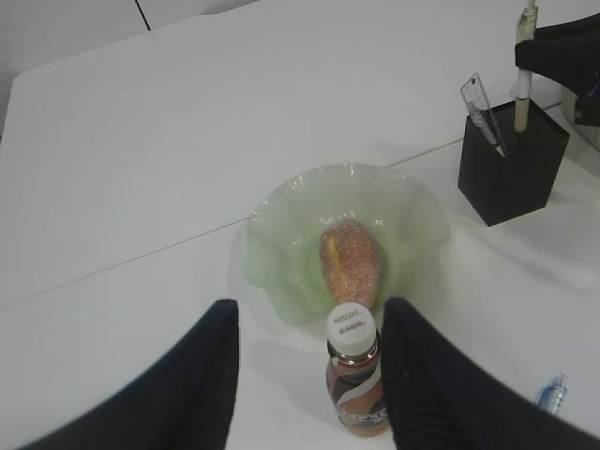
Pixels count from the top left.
Find the gripper displacement, left-right and up-down in the camera view, that aligns it with the blue-grey pen @ column 553, row 396. [cm] Format: JSON Use signs: + is right and down.
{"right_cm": 21.1, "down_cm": 21.7}
Distance of the bottle cap @ column 351, row 323 from the gripper fingertips (cm)? Format: JSON
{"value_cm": 19.0}
Which way is the pen holder @ column 509, row 187 from the fingertips, left or right, and how far (cm)? Format: JSON Use signs: + is right.
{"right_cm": 21.1}
Would the gripper still be short of the blue-grey pen @ column 553, row 396 after advancing 10 cm in the direction it points? Format: JSON
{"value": true}
How far from the camera would you say the pen holder @ column 509, row 187 is (cm)? Format: JSON
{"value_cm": 48.1}
